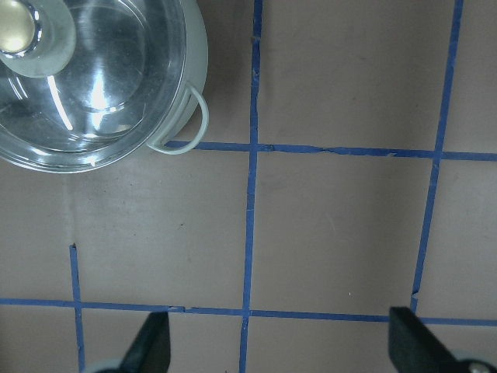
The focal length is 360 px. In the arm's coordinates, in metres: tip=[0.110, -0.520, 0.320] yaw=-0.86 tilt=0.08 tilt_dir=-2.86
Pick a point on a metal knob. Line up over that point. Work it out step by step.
Metal knob: pixel (18, 26)
Going straight down, the gripper lands at: (268, 190)
Offset right in the picture ≈ -0.180 m
Offset up in the picture ≈ 0.157 m
Picture right, in the arm's axes = (cos(yaw), sin(yaw)) = (cos(-0.86), sin(-0.86)) = (0.652, -0.758)
Picture up, in the arm's axes = (-sin(yaw), cos(yaw)) = (0.758, 0.652)
Move = offset right · picture right + offset up · picture up = -0.180 · (0.652, -0.758) + 0.157 · (0.758, 0.652) = (0.002, 0.239) m
New position = tip + move = (0.110, -0.520) + (0.002, 0.239) = (0.112, -0.281) m
Length of the move = √(0.002² + 0.239²) = 0.239 m
Lined up already (within 0.02 m)? 0.239 ≥ 0.02, so no
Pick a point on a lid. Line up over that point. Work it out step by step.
Lid: pixel (92, 69)
Going straight down, the gripper lands at: (268, 190)
Offset right in the picture ≈ -0.195 m
Offset up in the picture ≈ 0.149 m
Picture right, in the arm's axes = (cos(yaw), sin(yaw)) = (cos(-0.86), sin(-0.86)) = (0.652, -0.758)
Picture up, in the arm's axes = (-sin(yaw), cos(yaw)) = (0.758, 0.652)
Move = offset right · picture right + offset up · picture up = -0.195 · (0.652, -0.758) + 0.149 · (0.758, 0.652) = (-0.014, 0.245) m
New position = tip + move = (0.110, -0.520) + (-0.014, 0.245) = (0.096, -0.275) m
Length of the move = √((-0.014)² + 0.245²) = 0.245 m
Lined up already (within 0.02 m)? 0.245 ≥ 0.02, so no
